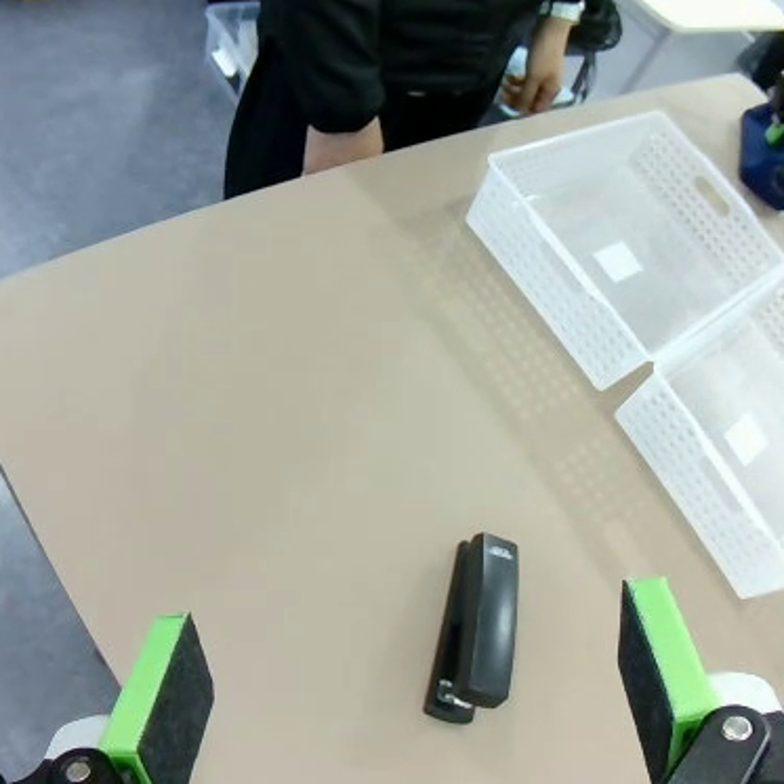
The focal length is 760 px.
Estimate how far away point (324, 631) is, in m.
0.455
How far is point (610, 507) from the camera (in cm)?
56.3
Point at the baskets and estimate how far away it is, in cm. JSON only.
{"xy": [534, 291], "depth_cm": 62.1}
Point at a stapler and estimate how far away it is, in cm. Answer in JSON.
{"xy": [480, 625], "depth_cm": 43.4}
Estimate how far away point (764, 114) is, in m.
0.903
